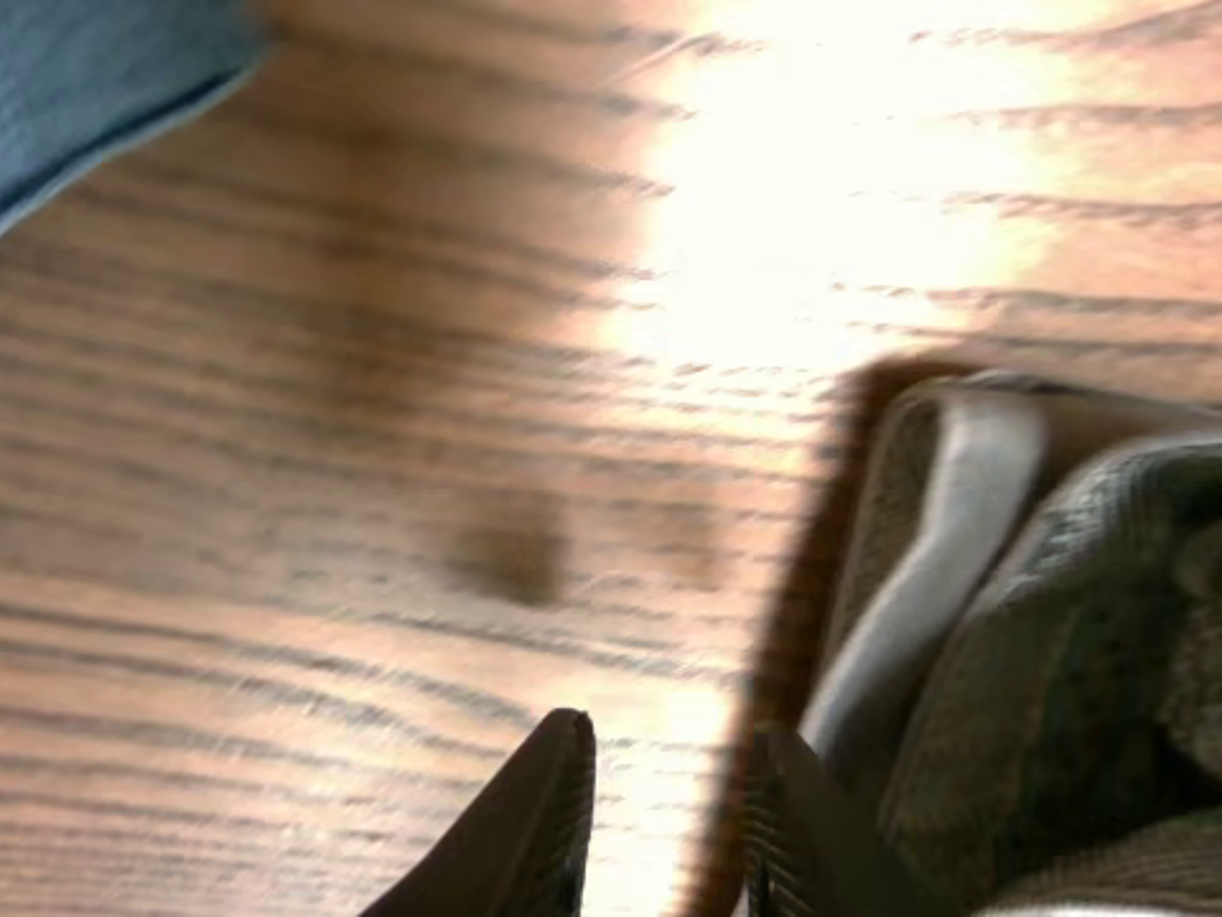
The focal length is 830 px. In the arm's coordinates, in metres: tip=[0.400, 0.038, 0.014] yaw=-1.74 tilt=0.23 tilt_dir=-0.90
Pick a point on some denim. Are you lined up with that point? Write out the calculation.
Denim: at (14, 87)
Spot straight below the gripper: (643, 658)
Gap right in the image ≈ -0.061 m
Gap up in the image ≈ 0.071 m
Image right, in the arm's axes = (cos(yaw), sin(yaw)) = (cos(-1.74), sin(-1.74)) = (-0.168, -0.986)
Image up, in the arm's axes = (-sin(yaw), cos(yaw)) = (0.986, -0.168)
Move = gap right × image right + gap up × image up = -0.061 × (-0.168, -0.986) + 0.071 × (0.986, -0.168) = (0.080, 0.048) m
New position = tip + move = (0.400, 0.038) + (0.080, 0.048) = (0.480, 0.086) m
Length of the move = √(0.080² + 0.048²) = 0.093 m
Lined up (within 0.02 m)? 0.093 ≥ 0.02, so no
